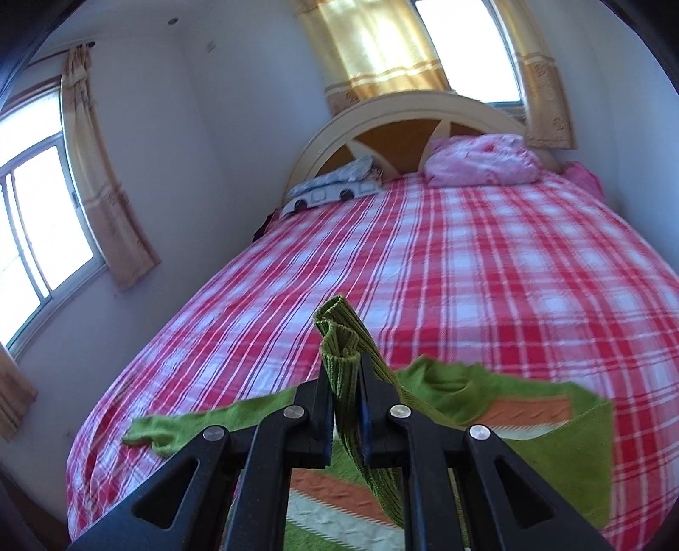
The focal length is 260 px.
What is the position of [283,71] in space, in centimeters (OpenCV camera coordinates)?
(-40.1, -152.3, 128.9)

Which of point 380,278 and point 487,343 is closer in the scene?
point 487,343

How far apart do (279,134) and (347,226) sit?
3.881 feet

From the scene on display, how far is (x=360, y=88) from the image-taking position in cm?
122.9

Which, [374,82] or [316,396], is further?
[374,82]

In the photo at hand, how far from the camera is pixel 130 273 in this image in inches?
43.89

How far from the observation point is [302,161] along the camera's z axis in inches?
63.73

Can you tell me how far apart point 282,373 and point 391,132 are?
4.813 feet

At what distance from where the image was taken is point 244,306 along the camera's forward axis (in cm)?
67.6

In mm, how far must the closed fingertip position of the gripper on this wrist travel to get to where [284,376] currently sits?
318

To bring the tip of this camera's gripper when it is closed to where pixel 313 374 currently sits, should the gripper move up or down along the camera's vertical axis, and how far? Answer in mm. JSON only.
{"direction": "down", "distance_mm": 95}

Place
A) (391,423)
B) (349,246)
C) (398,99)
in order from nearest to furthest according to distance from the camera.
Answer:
(391,423) < (349,246) < (398,99)

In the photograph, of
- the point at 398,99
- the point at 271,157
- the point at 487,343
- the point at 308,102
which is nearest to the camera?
the point at 487,343

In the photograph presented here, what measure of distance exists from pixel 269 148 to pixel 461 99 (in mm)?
1354

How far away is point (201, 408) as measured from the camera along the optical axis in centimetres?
39.8

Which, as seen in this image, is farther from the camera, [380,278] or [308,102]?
[308,102]

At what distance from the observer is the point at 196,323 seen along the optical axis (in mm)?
685

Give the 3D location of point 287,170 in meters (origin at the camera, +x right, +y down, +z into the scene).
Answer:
(-0.396, -0.890, 1.734)

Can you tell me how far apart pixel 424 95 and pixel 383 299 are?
4.370 ft

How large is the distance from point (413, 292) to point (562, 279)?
314mm

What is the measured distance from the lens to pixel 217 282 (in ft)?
3.051

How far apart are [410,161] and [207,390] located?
1532mm

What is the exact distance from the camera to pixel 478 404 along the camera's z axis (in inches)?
10.15

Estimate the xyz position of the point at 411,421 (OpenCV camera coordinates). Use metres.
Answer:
(0.020, 0.038, 0.069)

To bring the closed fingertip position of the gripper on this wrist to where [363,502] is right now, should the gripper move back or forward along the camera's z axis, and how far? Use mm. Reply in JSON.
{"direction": "forward", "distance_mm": 79}

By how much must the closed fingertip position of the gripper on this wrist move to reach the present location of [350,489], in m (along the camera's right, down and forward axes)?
(0.008, 0.181, 0.097)

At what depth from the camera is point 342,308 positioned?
119 millimetres
